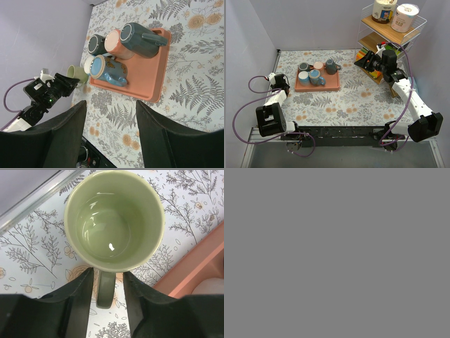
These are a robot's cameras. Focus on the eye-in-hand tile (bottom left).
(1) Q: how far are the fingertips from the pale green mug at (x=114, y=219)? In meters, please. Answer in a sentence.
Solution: The straight-line distance between the gripper tips and the pale green mug at (x=114, y=219) is 0.07 meters.
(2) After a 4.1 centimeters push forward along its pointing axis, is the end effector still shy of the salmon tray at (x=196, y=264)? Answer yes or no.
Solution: No
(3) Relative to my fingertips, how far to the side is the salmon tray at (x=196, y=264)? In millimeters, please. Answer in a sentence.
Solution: Seen from the wrist camera, the salmon tray at (x=196, y=264) is offset from the fingertips by 119 millimeters right.
